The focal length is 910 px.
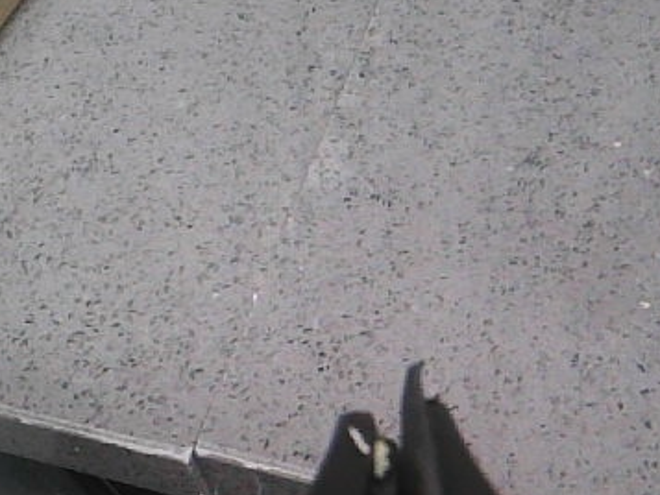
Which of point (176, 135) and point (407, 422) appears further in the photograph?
point (176, 135)

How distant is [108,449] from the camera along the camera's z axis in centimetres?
29.7

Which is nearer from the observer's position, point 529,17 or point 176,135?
point 176,135

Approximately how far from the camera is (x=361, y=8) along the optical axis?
0.405 m

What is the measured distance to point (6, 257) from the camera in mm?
336

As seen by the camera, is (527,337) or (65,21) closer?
(527,337)

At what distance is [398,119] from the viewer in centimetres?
36.4

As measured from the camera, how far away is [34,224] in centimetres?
34.4

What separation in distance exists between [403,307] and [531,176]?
77 mm

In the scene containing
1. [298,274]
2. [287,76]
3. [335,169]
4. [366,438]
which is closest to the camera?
[366,438]

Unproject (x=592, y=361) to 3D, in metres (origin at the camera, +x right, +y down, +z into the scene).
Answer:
(0.087, 0.038, 0.299)

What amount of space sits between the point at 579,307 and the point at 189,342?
13.4 centimetres

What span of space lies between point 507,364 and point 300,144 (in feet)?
0.400

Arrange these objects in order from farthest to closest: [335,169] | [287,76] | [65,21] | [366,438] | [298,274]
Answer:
[65,21], [287,76], [335,169], [298,274], [366,438]

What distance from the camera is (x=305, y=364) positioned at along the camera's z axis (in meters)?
0.304

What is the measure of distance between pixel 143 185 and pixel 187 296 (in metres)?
0.055

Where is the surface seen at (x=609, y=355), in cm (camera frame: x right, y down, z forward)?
(9.3, 3.6, 30.0)

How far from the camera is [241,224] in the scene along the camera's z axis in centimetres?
33.8

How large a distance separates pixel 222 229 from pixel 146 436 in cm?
8.2

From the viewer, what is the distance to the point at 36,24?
1.343ft

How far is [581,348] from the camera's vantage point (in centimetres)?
30.2

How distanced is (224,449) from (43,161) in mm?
145

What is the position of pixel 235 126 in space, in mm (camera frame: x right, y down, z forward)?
(-38, -49, 367)
